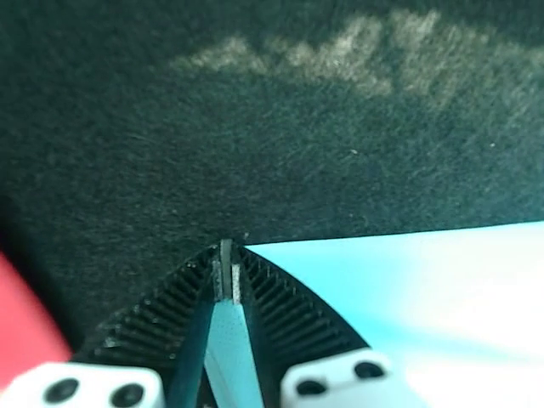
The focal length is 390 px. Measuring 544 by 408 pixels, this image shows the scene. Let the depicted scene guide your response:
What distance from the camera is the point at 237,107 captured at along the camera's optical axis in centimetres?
12.2

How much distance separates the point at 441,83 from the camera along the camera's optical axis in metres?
0.123

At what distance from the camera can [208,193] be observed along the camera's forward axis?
0.435ft

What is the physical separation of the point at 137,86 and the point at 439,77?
0.308ft

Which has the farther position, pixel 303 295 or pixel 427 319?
pixel 427 319

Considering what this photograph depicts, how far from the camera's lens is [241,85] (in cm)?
11.9

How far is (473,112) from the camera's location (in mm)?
127

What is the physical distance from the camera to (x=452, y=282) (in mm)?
144

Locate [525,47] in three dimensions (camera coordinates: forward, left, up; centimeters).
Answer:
(11.9, -8.1, 4.7)

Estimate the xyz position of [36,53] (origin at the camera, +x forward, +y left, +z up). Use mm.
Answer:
(112, 66, 42)

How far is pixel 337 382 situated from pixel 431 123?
0.295 ft

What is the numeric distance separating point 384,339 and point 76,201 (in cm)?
12.3

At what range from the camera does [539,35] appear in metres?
0.118

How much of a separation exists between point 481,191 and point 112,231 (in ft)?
0.430

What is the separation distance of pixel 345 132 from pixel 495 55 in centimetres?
5.0

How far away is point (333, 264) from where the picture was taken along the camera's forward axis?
140 mm

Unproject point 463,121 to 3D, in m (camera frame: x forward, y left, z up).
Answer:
(0.128, -0.066, 0.025)

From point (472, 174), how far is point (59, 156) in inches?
5.45

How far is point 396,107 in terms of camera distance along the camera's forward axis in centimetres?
12.5
